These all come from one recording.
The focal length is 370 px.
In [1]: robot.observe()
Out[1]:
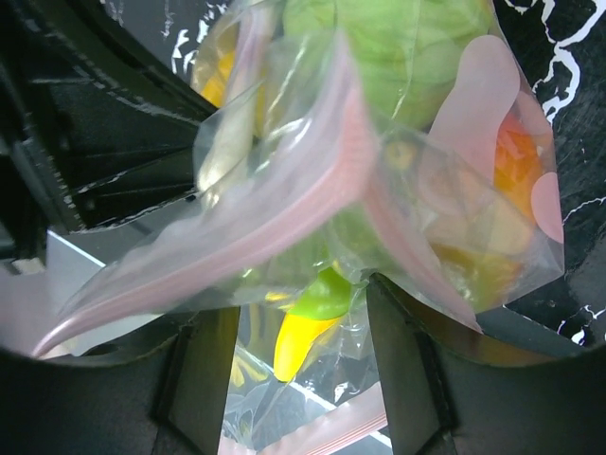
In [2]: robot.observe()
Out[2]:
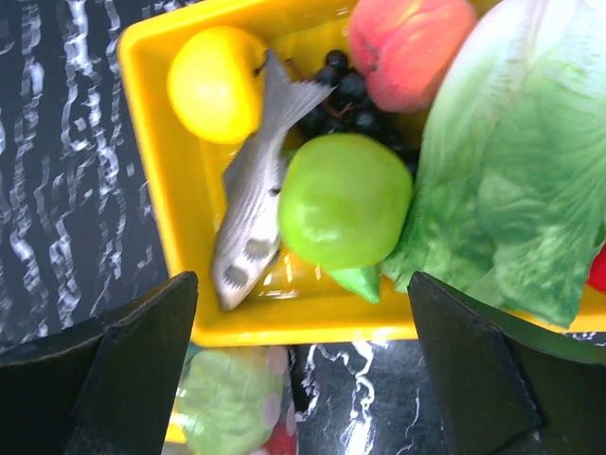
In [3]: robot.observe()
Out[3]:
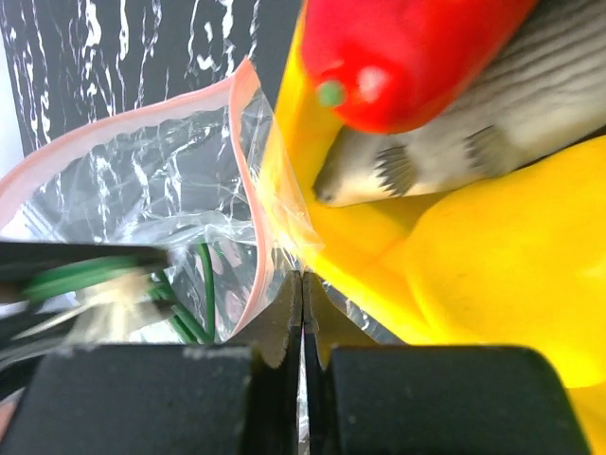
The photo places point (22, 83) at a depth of 48cm.
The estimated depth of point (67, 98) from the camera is 41cm.
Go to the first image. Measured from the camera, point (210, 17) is 25cm away.
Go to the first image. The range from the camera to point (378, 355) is 13cm.
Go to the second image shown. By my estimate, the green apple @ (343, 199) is 19cm from the camera.
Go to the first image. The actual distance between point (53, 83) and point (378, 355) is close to 13cm.
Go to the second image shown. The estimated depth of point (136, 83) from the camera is 27cm.
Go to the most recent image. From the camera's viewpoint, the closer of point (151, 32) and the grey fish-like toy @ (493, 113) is the grey fish-like toy @ (493, 113).
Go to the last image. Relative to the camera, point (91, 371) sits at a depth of 3cm.
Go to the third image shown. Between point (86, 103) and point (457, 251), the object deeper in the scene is point (86, 103).
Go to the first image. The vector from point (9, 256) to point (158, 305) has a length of 6cm.
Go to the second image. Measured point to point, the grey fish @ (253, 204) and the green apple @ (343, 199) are 9cm apart.
